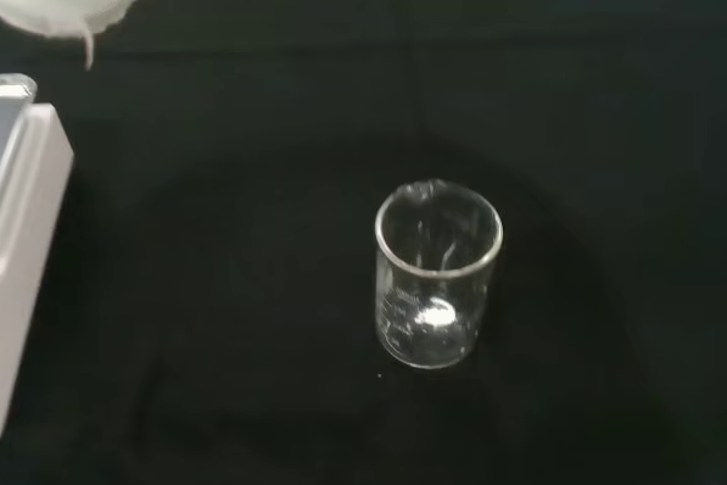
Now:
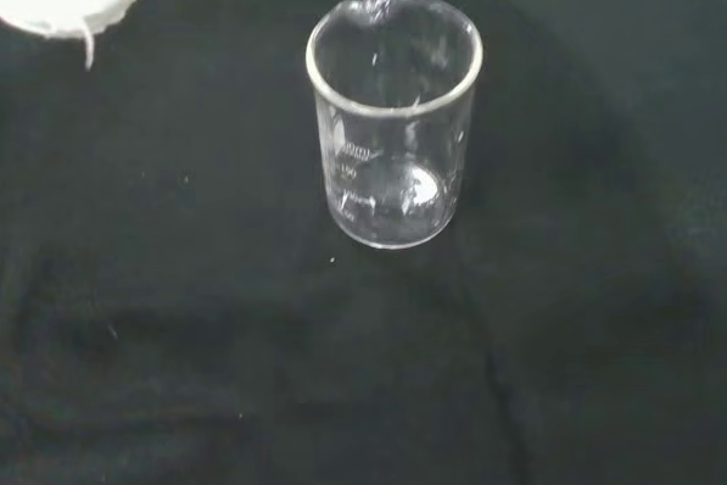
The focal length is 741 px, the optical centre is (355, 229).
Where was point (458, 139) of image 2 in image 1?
[482, 291]
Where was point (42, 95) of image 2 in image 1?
[148, 233]
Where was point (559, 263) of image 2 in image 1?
[557, 387]
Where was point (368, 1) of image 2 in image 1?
[419, 187]
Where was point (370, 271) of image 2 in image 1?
[410, 386]
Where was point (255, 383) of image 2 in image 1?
[323, 474]
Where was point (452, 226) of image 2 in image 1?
[475, 352]
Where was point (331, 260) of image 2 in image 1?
[379, 376]
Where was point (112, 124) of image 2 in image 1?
[205, 259]
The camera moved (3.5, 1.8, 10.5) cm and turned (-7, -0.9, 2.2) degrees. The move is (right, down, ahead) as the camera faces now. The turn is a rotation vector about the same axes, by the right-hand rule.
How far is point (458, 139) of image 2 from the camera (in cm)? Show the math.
Match in image 1: (482, 291)
Lens distortion: small
Corrected for the turn = (482, 291) rotated by (7, 0.9, -2.2) degrees = (494, 195)
Disparity in y = 195 - 139 = 56 px
Pixels from centre = 195 - 229 = -34 px
Depth = (focal length * move down - pixels from centre * move ahead) / disparity = (741 * 1.8 - (-34) * 10.5) / 56 = (1333.8 - (-357)) / 56 = 1690.8 / 56 = 30.2 cm
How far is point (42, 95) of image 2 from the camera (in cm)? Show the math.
Match in image 1: (148, 233)
Lens distortion: small
Corrected for the turn = (148, 233) rotated by (7, 0.9, -2.2) degrees = (158, 150)
Disparity in x = 158 - 42 = 116 px
Pixels from centre = 158 - 355 = -197 px
Depth = (focal length * move right - pixels from centre * move ahead) / disparity = (741 * 3.5 - (-197) * 10.5) / 116 = (2593.5 - (-2068.5)) / 116 = 4662 / 116 = 40.2 cm
